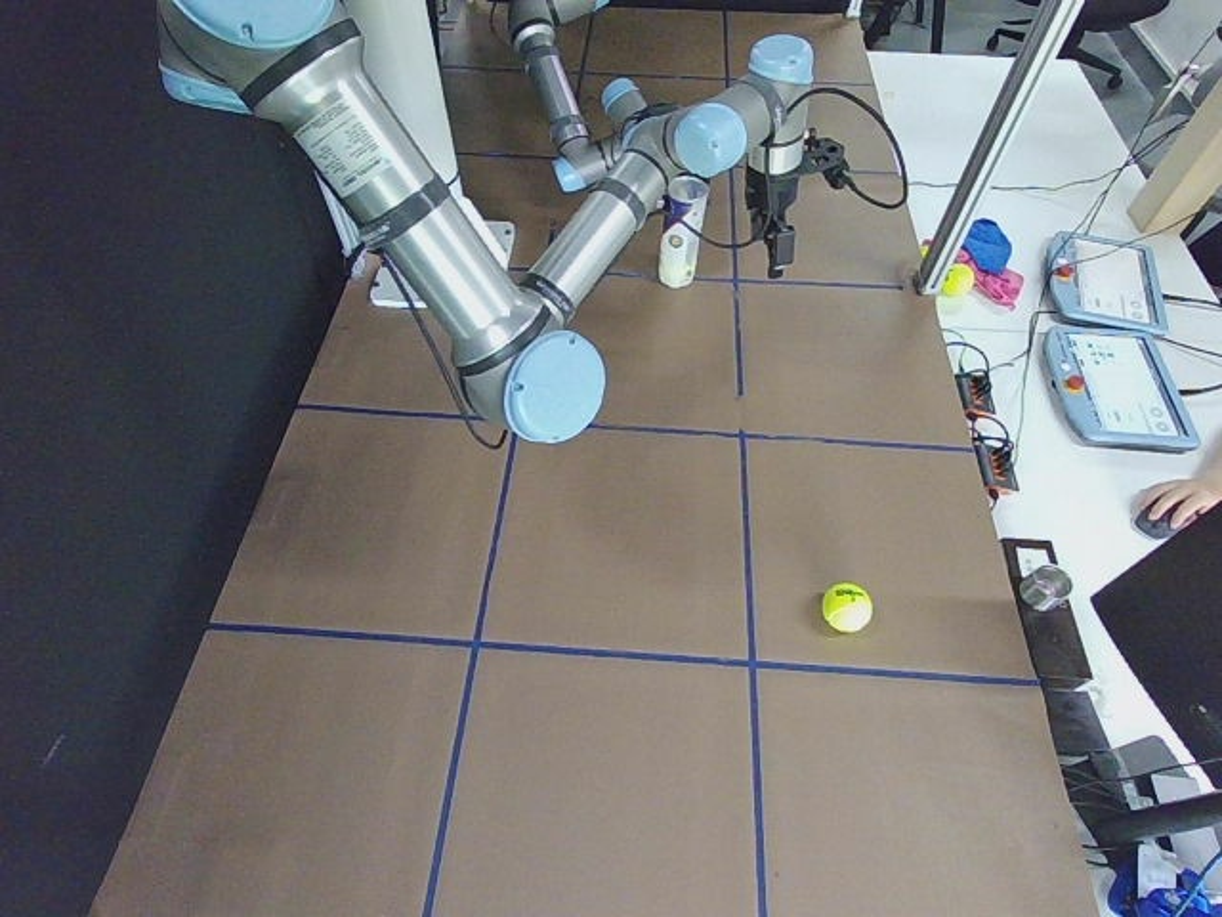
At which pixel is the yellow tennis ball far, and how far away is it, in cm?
(846, 606), 99.6 cm
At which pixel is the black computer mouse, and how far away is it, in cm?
(1138, 516), 125.0 cm
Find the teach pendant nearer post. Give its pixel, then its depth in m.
(1116, 285), 1.850 m
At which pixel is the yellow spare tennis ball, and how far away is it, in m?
(957, 279), 1.548 m
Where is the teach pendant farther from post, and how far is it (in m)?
(1116, 388), 1.420 m
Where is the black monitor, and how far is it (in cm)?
(1169, 612), 87.8 cm
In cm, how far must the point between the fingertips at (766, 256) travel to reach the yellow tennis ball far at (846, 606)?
54.2
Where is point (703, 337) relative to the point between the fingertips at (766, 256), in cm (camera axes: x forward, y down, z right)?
26.6, 8.4, -6.3
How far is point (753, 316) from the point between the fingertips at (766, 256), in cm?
29.9
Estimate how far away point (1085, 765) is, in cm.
101.3
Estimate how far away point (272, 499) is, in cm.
115.4
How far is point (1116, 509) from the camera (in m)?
1.266
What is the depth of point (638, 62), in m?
1.980
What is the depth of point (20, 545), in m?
0.788
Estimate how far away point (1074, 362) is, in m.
1.435
